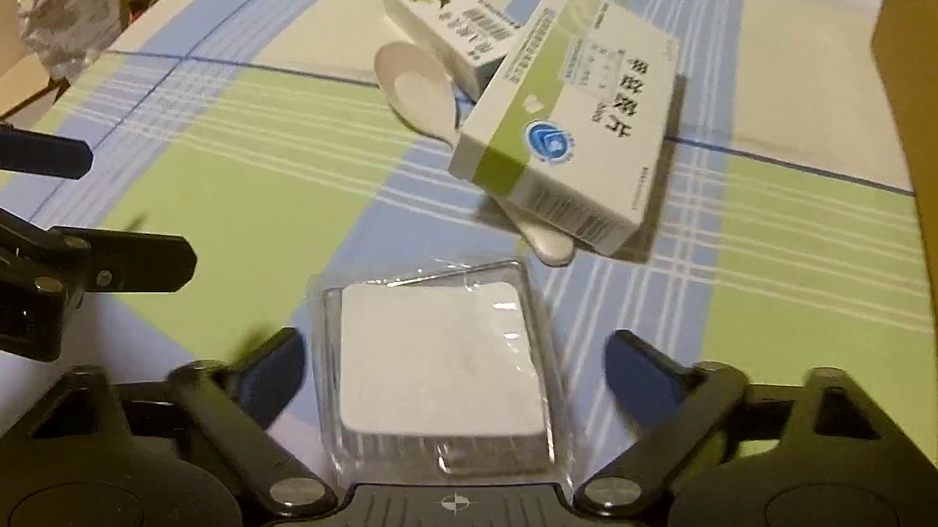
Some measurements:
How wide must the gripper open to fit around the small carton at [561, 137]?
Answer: 70 millimeters
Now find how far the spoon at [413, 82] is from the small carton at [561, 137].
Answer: 118 millimeters
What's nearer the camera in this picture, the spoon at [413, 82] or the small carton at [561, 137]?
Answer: the small carton
